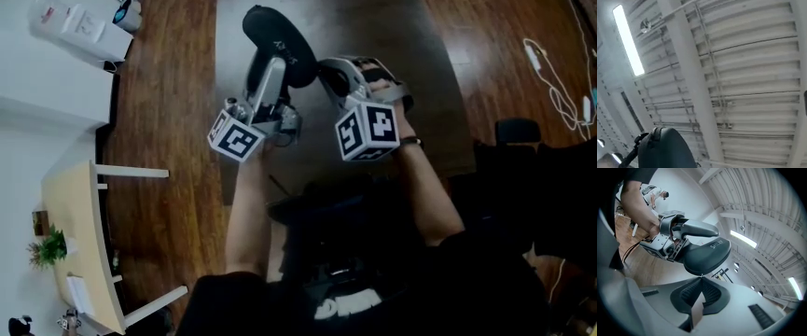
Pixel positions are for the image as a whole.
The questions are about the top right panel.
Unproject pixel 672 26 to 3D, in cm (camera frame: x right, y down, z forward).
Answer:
(-38.1, -81.3, 163.4)

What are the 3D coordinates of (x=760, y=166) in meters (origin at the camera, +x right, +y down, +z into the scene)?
(1.442, 1.830, 2.271)

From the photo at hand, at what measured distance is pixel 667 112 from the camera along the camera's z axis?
2.793m

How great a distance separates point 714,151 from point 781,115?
1.461m

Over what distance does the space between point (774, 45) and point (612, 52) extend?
10.689 ft

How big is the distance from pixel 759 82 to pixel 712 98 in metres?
0.854

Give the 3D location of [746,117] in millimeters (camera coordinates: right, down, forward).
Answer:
(826, 576, 2082)

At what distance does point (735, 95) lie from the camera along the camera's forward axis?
204.3cm

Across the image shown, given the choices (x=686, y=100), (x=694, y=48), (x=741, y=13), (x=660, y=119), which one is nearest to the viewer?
(x=741, y=13)

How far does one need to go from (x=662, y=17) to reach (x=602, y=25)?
2.017 metres

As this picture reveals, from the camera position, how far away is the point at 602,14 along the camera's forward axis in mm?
2297

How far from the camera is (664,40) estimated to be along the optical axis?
214.4 centimetres

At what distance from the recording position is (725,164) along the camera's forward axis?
236.4 cm

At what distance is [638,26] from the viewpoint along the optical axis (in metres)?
2.234

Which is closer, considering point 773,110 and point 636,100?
point 773,110

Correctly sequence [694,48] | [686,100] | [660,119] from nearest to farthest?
[694,48] < [686,100] < [660,119]

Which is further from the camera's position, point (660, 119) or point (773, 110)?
point (660, 119)

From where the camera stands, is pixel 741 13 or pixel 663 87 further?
pixel 663 87

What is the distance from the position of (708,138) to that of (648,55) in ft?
6.866

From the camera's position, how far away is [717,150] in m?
2.309

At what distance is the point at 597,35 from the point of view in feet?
9.232

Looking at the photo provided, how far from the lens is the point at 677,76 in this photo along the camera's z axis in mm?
2323

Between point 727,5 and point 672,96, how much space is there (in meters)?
1.942
